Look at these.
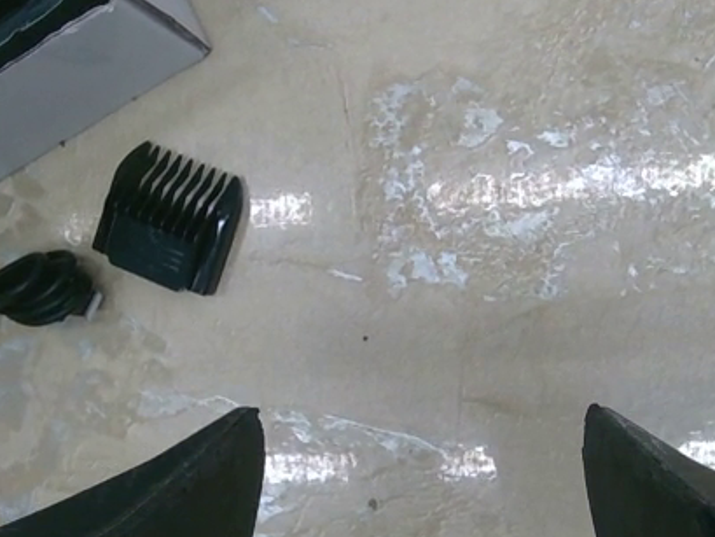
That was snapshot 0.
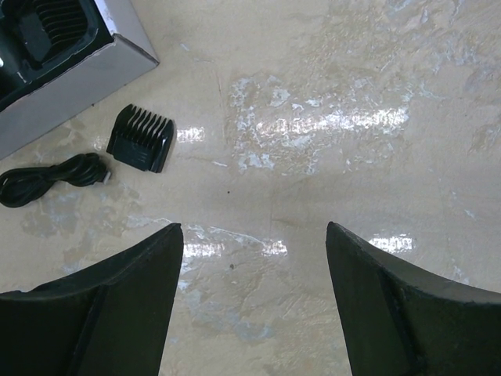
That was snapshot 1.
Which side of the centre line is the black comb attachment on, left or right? left
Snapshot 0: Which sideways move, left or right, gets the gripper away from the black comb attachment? right
